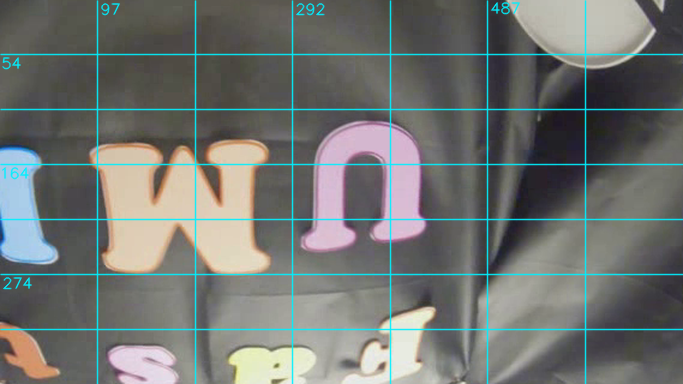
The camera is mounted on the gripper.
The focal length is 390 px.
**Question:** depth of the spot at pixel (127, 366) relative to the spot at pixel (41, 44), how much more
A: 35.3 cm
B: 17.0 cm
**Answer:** A

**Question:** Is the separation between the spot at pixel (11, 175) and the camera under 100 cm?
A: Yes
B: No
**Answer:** A

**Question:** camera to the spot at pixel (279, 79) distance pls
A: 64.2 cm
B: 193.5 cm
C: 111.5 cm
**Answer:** A

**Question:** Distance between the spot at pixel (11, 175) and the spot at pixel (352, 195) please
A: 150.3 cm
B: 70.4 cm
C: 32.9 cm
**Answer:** B

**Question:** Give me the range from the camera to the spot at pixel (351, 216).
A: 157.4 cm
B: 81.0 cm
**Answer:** B

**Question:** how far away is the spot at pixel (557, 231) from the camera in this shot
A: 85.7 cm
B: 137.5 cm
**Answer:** A

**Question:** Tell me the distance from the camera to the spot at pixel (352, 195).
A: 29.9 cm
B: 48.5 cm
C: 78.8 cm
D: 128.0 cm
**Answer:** C

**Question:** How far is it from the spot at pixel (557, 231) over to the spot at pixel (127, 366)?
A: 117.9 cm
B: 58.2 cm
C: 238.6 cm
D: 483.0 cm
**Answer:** A

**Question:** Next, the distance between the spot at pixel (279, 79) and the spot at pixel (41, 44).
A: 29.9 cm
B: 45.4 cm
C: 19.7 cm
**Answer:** B

